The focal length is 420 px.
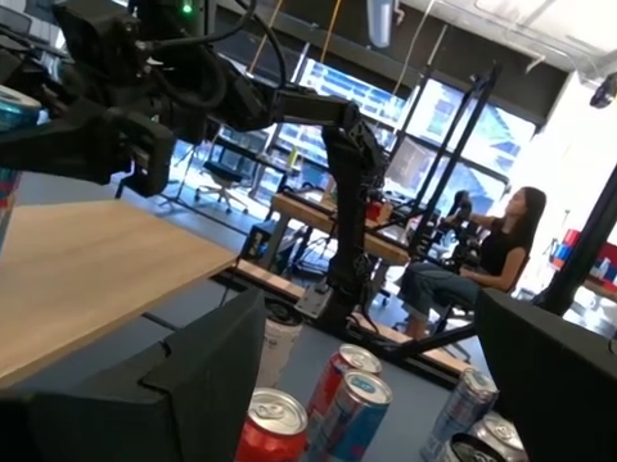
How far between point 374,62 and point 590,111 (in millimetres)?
2422

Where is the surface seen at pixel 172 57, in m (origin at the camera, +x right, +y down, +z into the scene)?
(-0.115, -0.149, 0.361)

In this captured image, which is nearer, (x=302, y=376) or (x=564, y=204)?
(x=302, y=376)

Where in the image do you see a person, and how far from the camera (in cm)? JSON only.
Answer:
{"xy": [490, 262], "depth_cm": 249.5}

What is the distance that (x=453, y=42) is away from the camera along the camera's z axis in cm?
463.3

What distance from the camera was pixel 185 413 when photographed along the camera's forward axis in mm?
64

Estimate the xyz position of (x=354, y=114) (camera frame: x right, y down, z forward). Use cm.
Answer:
(6.7, -16.9, 60.2)

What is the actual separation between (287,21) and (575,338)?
17.232 feet

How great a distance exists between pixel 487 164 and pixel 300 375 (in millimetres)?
4748

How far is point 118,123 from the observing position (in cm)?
29.8

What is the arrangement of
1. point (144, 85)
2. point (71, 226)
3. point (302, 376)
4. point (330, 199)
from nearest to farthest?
point (144, 85)
point (71, 226)
point (302, 376)
point (330, 199)

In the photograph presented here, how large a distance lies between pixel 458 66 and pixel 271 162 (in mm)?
2409

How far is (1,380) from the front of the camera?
0.786 ft

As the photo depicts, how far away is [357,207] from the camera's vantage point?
714 millimetres

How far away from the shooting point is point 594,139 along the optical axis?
14.132ft

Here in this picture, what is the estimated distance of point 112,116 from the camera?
296mm

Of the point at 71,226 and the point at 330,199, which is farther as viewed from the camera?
the point at 330,199

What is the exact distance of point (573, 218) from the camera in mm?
4378
